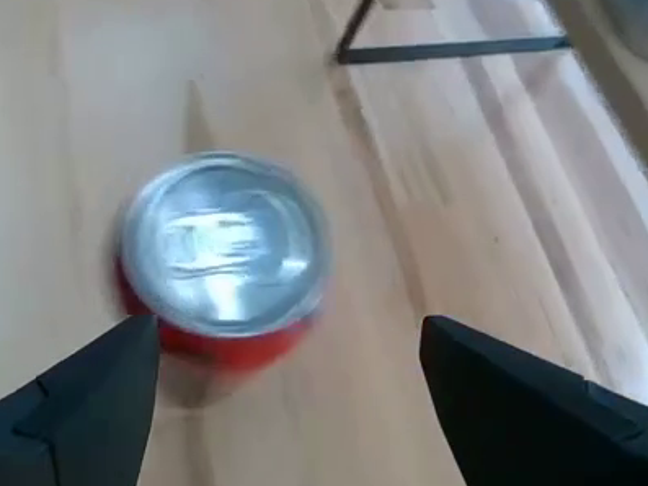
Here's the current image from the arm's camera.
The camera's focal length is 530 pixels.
In the comparison between the surface at <634, 235> and the surface at <379, 349>, the closer to the camera is the surface at <379, 349>.
From the camera's viewpoint, the farther of the surface at <74, 424> and the surface at <503, 67> is the surface at <503, 67>.
As the crow flies, the surface at <503, 67> to the surface at <482, 477> is 361 millimeters.
The surface at <221, 149> sits 295 millimeters from the camera.
Of the surface at <88, 483> and the surface at <482, 477>, the more distant from the viewpoint is the surface at <482, 477>.
